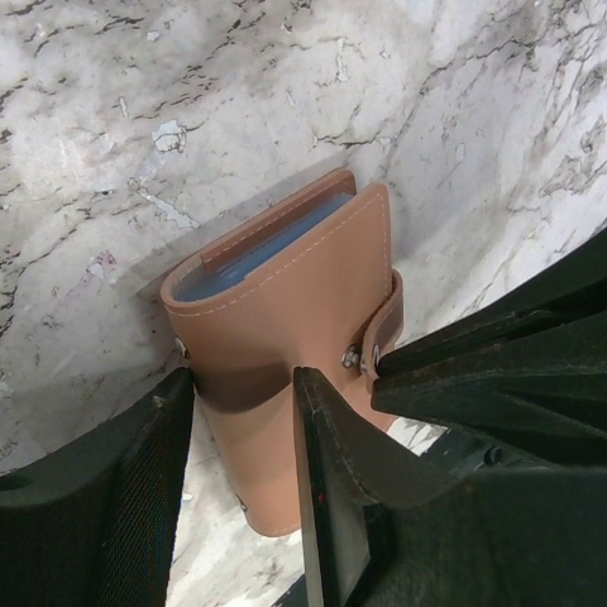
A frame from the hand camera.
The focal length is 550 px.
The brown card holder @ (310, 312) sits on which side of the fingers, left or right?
right

